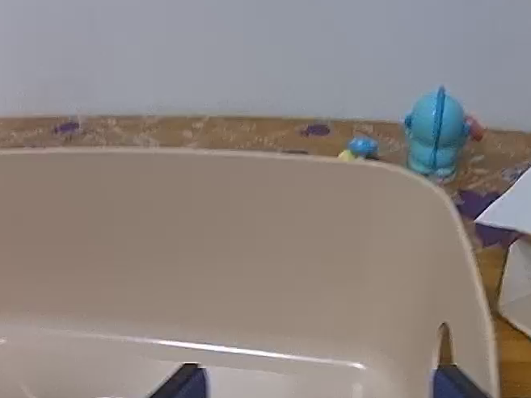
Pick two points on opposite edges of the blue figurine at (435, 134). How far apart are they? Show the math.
Real size ≈ 5.0 cm
Opposite edges: (408, 114), (459, 151)
Size in the image = √((459 − 408)² + (151 − 114)²) = 63 px
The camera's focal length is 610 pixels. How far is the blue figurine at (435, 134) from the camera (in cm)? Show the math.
Distance = focal length × real size / size in the image = 610 × 5.0 / 63 = 48.4 cm
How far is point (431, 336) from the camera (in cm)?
24.6
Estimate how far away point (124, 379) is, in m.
0.302
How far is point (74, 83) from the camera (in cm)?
55.5
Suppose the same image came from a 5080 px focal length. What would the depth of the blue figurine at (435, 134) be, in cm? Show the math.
Distance = focal length × real size / size in the image = 5080 × 5.0 / 63 = 403.2 cm
